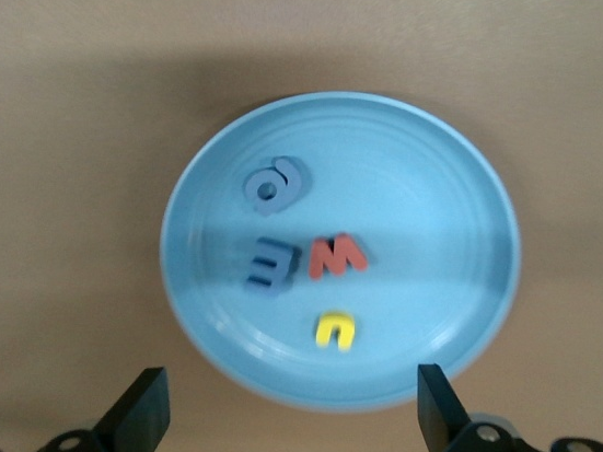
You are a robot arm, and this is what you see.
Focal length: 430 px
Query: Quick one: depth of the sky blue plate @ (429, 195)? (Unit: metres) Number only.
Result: 0.232
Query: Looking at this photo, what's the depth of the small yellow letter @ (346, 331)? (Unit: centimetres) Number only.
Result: 26.5
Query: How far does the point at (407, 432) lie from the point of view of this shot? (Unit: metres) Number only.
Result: 0.308
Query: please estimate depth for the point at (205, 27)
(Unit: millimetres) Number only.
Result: 215
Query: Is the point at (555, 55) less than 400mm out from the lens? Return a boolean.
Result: True
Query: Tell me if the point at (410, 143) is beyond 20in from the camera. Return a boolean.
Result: False
